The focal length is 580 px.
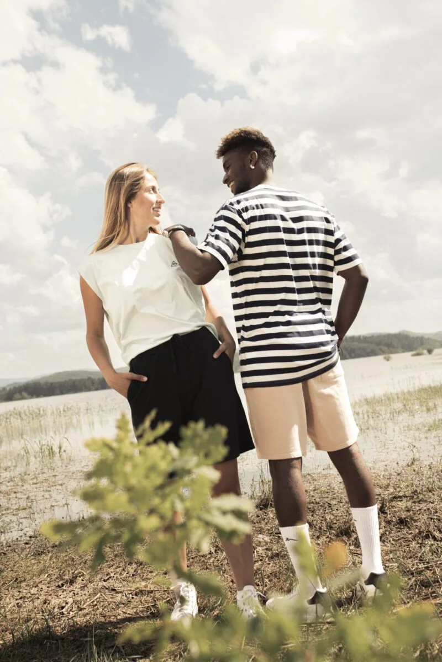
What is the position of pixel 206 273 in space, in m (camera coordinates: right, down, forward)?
(-0.06, -0.25, 2.50)

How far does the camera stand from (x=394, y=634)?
28.9 inches

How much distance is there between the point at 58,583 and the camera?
3.65 m

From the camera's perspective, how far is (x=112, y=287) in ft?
9.14

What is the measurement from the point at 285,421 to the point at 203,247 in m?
0.87

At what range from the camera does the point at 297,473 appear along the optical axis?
2.67m

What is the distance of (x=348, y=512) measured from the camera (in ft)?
14.4

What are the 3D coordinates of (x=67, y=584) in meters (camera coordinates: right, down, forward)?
(-0.97, 1.59, 3.62)

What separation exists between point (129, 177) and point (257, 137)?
26.7 inches

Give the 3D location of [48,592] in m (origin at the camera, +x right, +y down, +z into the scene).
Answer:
(-1.05, 1.60, 3.54)

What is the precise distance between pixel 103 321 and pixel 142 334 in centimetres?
39

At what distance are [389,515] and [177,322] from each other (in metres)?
2.37

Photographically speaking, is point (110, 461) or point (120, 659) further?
point (120, 659)

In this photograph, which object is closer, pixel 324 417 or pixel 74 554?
pixel 324 417

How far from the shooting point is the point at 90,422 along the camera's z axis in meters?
15.3

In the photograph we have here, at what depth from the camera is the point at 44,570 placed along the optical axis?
3.97 metres

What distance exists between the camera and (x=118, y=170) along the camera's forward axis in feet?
9.75

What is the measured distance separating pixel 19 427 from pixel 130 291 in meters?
13.9

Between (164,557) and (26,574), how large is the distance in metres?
3.65

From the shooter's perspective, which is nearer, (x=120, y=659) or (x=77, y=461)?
(x=120, y=659)

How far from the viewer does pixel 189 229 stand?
2.75 meters

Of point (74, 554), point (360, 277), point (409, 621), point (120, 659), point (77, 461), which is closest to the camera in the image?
point (409, 621)

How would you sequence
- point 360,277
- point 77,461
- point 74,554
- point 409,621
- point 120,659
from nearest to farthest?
point 409,621
point 120,659
point 360,277
point 74,554
point 77,461
